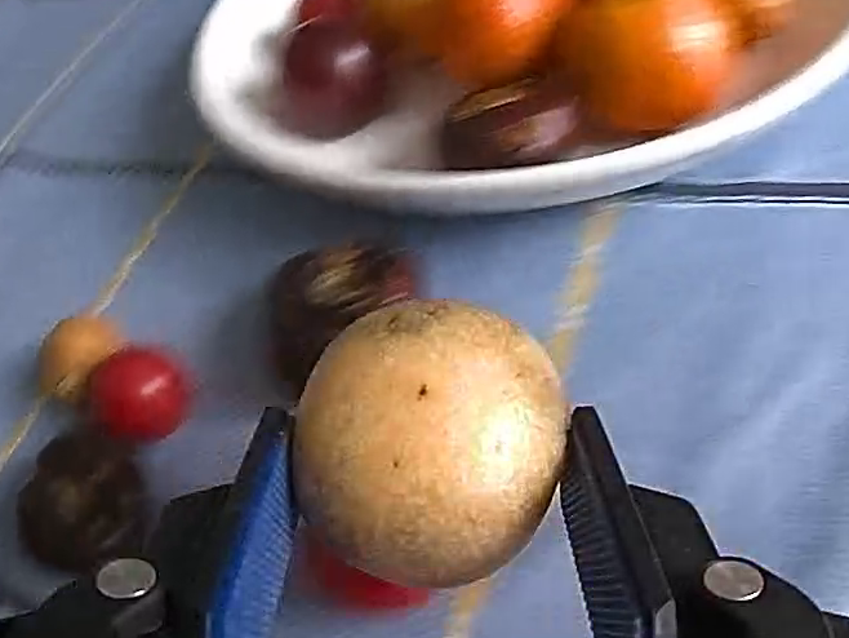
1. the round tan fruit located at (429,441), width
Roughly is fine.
approximately 0.04 m
